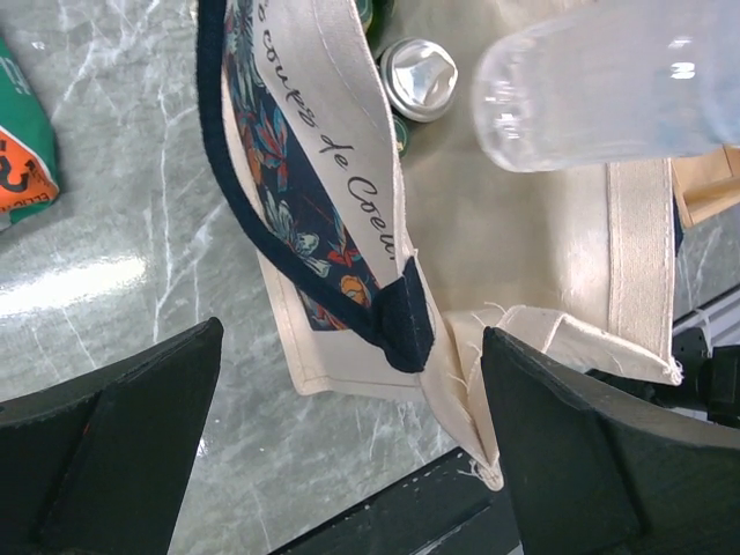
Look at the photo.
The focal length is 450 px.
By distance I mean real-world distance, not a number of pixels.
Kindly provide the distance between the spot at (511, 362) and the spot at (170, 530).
That's roughly 0.10 meters.
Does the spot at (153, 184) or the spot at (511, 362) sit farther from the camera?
The spot at (153, 184), it's more distant.
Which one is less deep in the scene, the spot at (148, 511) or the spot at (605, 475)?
The spot at (605, 475) is in front.
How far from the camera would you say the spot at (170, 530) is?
It's about 0.11 meters away.
